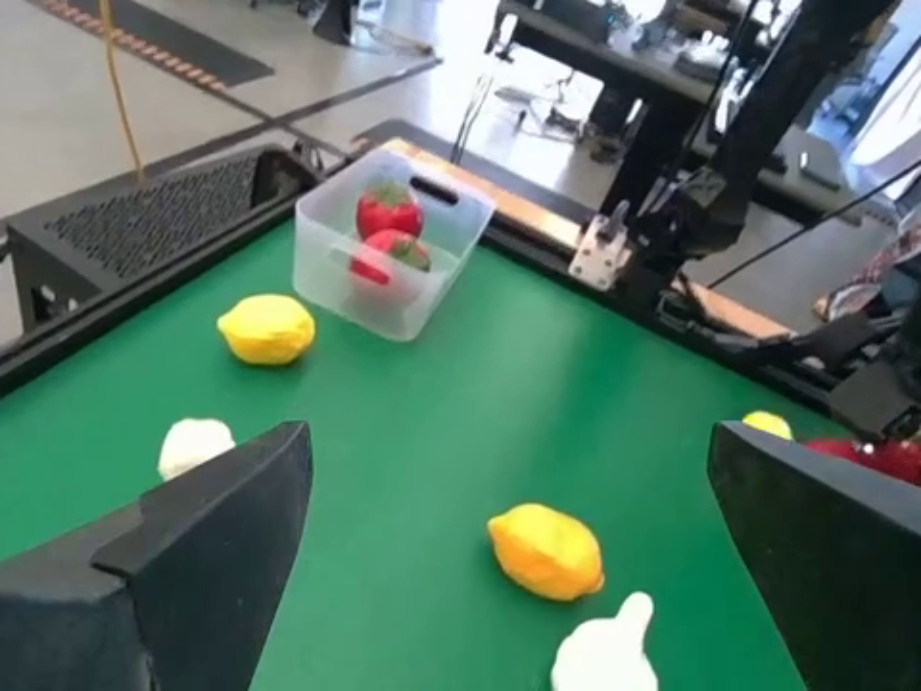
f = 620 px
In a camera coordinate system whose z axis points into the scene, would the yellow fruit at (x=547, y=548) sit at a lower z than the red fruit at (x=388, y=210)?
Yes
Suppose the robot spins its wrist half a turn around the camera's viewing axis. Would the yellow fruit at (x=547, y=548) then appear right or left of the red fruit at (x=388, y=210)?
Left
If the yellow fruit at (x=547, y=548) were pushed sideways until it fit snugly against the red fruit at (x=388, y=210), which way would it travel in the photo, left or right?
Left
